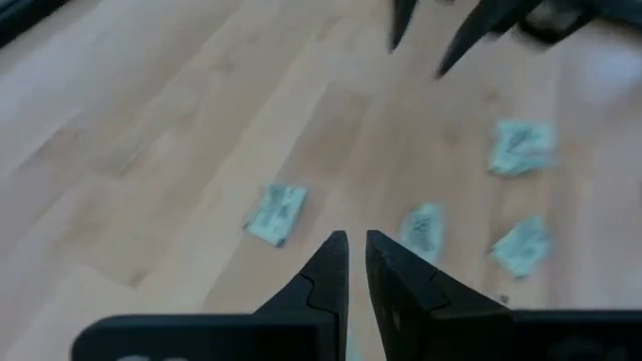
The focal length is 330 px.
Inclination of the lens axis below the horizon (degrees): 60
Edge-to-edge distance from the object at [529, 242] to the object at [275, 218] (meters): 0.158
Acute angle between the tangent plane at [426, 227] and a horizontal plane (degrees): 8
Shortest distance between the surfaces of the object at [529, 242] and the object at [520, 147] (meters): 0.042
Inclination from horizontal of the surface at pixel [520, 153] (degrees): 1
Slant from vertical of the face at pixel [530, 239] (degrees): 89
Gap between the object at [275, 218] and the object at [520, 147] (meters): 0.179
